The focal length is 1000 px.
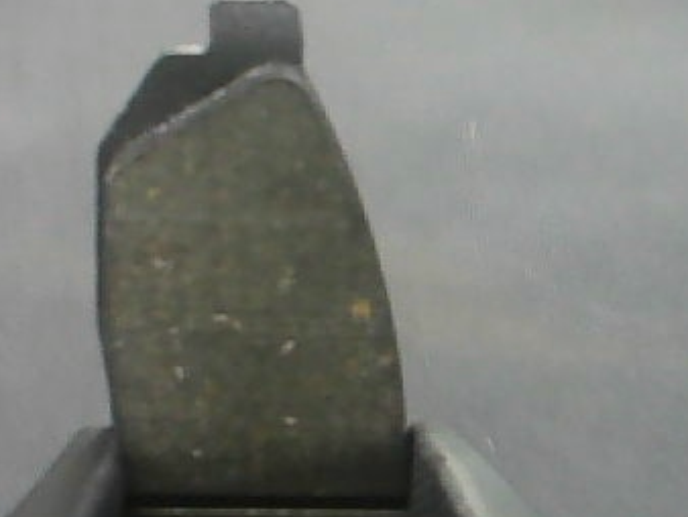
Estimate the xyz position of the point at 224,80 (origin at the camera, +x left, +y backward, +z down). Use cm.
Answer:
(1.4, -11.5, -2.1)

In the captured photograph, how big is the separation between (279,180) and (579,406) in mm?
328

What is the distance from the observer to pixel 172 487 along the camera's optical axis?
116mm

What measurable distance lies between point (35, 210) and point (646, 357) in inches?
11.28

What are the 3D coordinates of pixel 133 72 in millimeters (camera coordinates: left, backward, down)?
(123, -578, -109)

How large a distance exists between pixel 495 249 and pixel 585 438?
4.50 inches

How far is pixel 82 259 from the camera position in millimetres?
451

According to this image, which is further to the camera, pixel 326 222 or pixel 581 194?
pixel 581 194

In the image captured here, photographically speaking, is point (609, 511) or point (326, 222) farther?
point (609, 511)

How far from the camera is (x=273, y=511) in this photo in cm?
11.7

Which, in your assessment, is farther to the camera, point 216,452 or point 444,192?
point 444,192

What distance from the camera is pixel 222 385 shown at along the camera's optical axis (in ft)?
0.380

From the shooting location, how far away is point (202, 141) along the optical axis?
11.5cm

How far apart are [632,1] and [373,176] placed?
302mm

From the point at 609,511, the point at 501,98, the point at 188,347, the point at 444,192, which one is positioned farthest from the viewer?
the point at 501,98

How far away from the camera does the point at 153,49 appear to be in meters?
0.600

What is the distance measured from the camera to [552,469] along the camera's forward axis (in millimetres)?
395

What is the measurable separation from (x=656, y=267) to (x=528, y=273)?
64mm

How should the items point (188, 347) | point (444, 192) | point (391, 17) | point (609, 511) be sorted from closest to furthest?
point (188, 347) → point (609, 511) → point (444, 192) → point (391, 17)

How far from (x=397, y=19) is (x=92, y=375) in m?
0.361

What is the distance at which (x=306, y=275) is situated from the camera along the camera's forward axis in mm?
117

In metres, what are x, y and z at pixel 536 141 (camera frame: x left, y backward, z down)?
(-0.106, -0.570, -0.065)

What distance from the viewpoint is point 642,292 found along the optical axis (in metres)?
0.480
